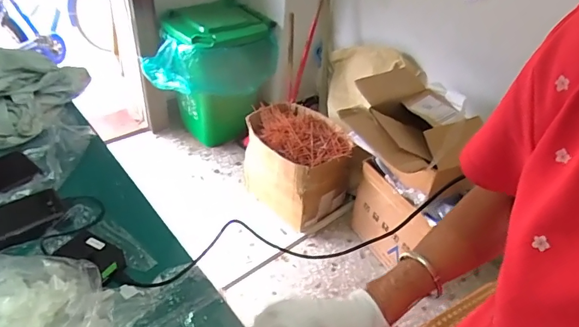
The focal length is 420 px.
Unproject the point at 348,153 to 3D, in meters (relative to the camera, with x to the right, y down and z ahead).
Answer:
(0.217, -0.037, 1.533)

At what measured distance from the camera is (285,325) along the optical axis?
0.419m

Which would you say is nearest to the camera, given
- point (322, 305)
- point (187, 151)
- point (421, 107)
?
point (322, 305)

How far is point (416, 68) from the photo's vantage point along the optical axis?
174.0cm

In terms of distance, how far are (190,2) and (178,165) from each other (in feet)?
2.474

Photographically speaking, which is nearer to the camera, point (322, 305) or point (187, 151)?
point (322, 305)

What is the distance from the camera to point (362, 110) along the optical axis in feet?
4.592

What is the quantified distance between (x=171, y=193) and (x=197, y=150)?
0.265m

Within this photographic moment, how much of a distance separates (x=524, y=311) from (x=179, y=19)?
1.684 metres

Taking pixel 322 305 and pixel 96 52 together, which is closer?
pixel 322 305

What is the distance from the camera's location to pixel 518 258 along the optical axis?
0.830 feet

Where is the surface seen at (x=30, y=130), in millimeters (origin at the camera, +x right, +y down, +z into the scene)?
(-467, -59, 764)

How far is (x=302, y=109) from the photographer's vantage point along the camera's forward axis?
5.828 ft

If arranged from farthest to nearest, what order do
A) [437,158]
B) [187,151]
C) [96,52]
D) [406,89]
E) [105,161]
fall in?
[96,52]
[187,151]
[406,89]
[437,158]
[105,161]

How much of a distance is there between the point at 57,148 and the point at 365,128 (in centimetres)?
92.0

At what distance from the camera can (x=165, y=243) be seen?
636 millimetres

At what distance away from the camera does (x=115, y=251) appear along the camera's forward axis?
1.961 feet

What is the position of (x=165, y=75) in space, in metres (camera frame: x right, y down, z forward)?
(-0.491, -0.347, 1.671)

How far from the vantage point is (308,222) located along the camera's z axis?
5.327 feet

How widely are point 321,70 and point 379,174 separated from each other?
0.872 metres

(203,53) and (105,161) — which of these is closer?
(105,161)

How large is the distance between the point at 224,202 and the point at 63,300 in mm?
1289

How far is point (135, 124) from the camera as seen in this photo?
2088 mm
